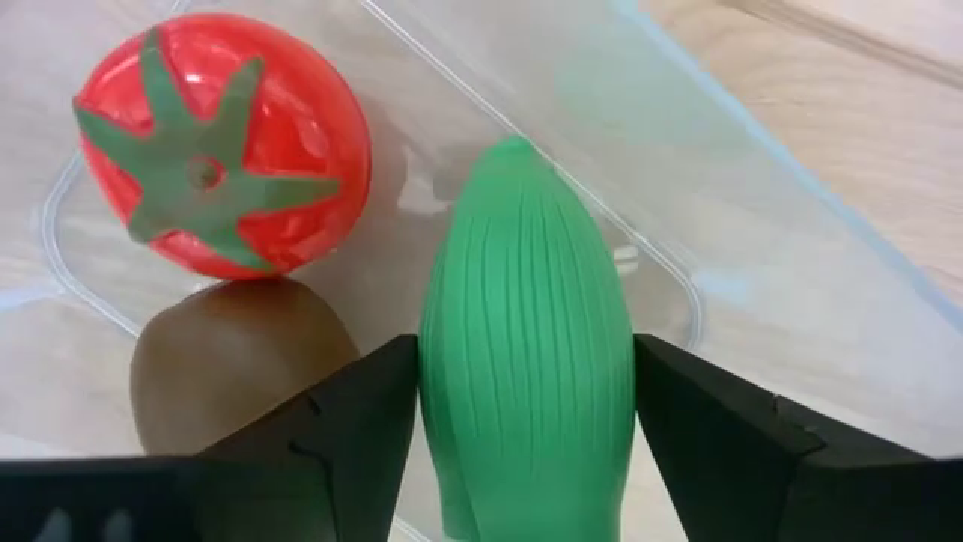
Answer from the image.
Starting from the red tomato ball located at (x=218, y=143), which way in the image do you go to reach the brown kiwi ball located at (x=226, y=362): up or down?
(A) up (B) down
(B) down
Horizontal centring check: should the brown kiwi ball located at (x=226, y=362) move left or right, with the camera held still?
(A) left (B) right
(B) right
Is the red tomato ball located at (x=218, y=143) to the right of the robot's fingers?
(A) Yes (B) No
(B) No
